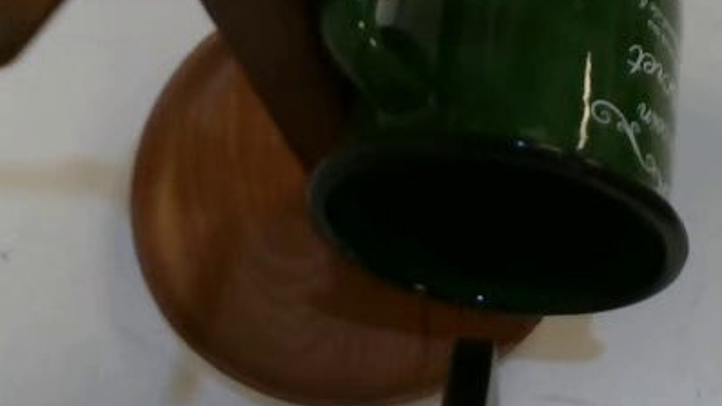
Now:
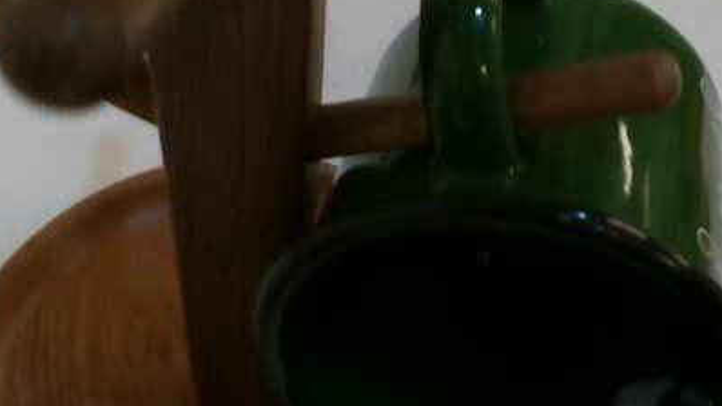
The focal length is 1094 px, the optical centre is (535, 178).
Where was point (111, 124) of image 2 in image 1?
out of view
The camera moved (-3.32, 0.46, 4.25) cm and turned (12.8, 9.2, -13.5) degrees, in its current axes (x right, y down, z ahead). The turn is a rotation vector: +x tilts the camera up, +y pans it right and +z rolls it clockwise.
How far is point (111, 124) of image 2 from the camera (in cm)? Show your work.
Same point in image 1: out of view, so can't triangulate
Depth ≈ 34.7 cm
